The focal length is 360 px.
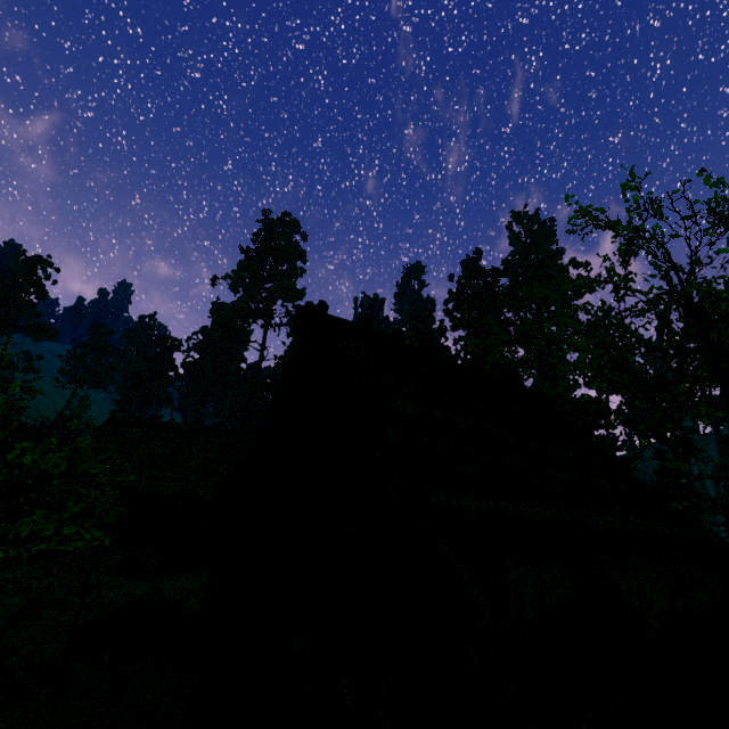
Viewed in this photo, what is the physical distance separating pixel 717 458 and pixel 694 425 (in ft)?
294

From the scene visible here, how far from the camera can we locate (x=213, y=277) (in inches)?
2518

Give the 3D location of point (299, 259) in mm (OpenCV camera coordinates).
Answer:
(-12174, -19584, 67750)

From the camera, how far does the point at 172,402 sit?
79438 millimetres

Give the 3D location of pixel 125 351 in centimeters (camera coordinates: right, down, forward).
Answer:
(-4620, -254, 7056)

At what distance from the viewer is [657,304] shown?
9.09 m

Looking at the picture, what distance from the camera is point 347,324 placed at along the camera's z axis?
804 centimetres

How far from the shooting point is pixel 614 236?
8.27 m

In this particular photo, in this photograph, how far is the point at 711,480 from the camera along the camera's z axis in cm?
997

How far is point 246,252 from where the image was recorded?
67.6m

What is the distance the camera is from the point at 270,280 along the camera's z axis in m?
65.0

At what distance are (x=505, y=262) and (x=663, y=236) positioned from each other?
54674mm

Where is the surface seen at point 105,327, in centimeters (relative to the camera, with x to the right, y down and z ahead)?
(-4661, -666, 6556)

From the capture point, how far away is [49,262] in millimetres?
60094
